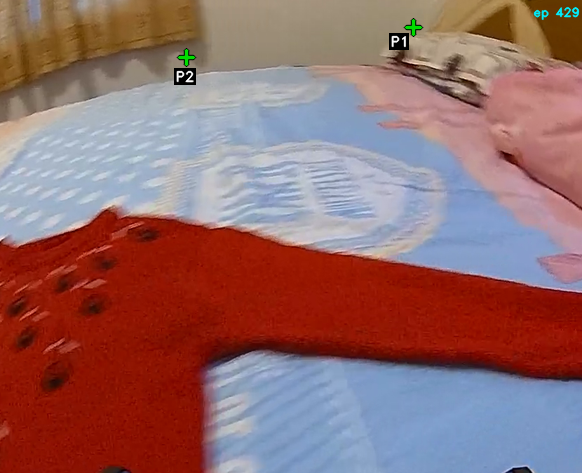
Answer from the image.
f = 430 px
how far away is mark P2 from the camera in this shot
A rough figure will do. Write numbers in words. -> seventy-nine inches
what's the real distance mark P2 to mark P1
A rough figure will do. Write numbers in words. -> forty-three inches
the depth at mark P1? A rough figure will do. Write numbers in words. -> seventy-three inches
